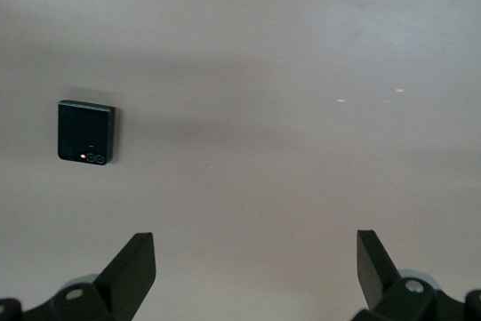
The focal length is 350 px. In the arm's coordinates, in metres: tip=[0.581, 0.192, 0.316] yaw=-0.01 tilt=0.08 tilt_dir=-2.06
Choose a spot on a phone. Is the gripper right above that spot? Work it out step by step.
Phone: pixel (86, 132)
Where the gripper would land: (277, 113)
Gap right in the picture ≈ -0.259 m
Gap up in the picture ≈ -0.023 m
Picture right, in the arm's axes = (cos(yaw), sin(yaw)) = (cos(-0.01), sin(-0.01)) = (1.000, -0.010)
Picture up, in the arm's axes = (-sin(yaw), cos(yaw)) = (0.010, 1.000)
Move = gap right × picture right + gap up × picture up = -0.259 × (1.000, -0.010) + (-0.023) × (0.010, 1.000) = (-0.259, -0.020) m
New position = tip + move = (0.581, 0.192) + (-0.259, -0.020) = (0.322, 0.172) m
Distance to move = √((-0.259)² + (-0.020)²) = 0.260 m
Lined up (within 0.02 m)? 0.260 ≥ 0.02, so no
